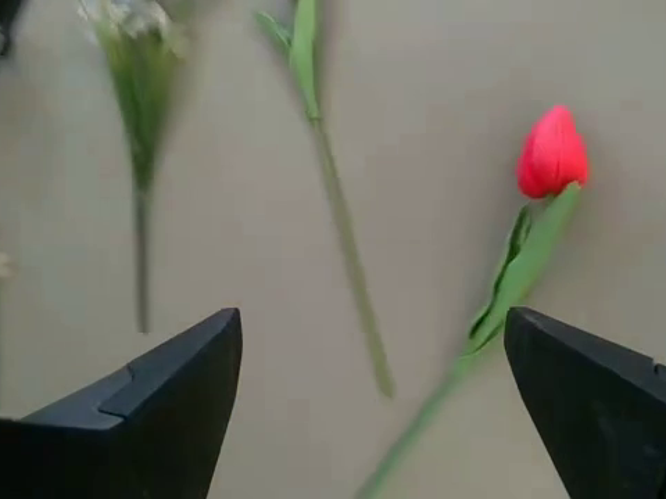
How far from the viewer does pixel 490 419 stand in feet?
0.817

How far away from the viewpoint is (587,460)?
7.6cm

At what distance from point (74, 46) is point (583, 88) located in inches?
17.44

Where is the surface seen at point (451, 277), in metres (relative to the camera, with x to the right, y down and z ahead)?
(0.070, 0.017, 0.263)

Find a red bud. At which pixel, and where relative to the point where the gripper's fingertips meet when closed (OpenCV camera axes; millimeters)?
(551, 153), offset (93, -65, 105)

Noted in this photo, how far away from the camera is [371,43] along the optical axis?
295 millimetres

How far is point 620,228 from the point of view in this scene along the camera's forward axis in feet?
0.744

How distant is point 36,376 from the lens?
0.431m

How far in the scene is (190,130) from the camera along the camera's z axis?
1.181 ft

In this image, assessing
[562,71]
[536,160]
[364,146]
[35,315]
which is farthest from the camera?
[35,315]

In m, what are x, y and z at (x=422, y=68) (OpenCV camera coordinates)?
(0.056, -0.113, 0.278)

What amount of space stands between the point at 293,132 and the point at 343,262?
0.100 m

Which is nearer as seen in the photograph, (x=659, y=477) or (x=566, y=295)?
(x=659, y=477)

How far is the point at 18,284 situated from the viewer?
45.1cm

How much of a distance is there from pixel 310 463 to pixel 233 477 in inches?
2.60

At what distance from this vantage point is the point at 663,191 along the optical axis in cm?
21.9

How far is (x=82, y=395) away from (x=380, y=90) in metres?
0.266

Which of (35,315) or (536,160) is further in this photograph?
(35,315)
